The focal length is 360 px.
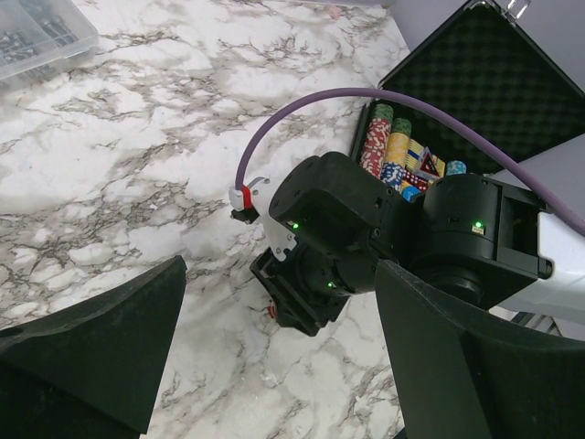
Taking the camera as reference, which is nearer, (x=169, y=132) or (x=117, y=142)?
(x=117, y=142)

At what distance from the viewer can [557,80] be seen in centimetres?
51.8

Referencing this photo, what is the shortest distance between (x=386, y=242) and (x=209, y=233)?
259 mm

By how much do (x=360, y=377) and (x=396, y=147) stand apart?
0.363 meters

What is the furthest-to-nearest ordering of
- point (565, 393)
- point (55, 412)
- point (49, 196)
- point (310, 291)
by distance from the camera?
point (49, 196) → point (310, 291) → point (55, 412) → point (565, 393)

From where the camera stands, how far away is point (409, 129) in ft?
2.064

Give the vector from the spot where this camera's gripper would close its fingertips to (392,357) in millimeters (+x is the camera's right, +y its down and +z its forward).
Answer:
(41, 28, -23)

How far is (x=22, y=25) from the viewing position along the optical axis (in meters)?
0.375

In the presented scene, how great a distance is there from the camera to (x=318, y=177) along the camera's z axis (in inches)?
9.23

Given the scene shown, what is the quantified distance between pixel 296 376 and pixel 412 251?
275mm

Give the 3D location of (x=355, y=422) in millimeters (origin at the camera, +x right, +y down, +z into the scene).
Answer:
(78, 259, 462)

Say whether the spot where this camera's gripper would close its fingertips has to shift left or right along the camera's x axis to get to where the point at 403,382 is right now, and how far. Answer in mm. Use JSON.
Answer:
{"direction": "right", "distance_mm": 41}

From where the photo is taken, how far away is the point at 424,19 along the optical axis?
776 millimetres

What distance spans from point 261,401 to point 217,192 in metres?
0.258

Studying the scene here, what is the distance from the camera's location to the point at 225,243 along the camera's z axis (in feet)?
1.468

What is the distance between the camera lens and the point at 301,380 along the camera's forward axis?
0.443 m

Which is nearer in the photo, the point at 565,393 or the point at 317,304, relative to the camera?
the point at 565,393

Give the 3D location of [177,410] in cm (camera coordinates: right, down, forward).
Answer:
(-12.1, 19.3, 36.8)

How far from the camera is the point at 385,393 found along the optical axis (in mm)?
498

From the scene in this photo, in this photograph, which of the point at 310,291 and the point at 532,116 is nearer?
the point at 310,291

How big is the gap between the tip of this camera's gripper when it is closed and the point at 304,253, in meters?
0.196

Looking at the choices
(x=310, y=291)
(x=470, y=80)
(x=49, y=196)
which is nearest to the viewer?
(x=310, y=291)

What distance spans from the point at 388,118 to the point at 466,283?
0.456 metres

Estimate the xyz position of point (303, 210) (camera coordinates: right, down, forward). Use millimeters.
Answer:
(6, -9, 246)

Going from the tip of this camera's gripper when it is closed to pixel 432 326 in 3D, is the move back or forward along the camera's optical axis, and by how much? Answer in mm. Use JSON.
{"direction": "back", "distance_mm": 59}

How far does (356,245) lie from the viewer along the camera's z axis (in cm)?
25.6

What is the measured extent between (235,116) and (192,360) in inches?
12.88
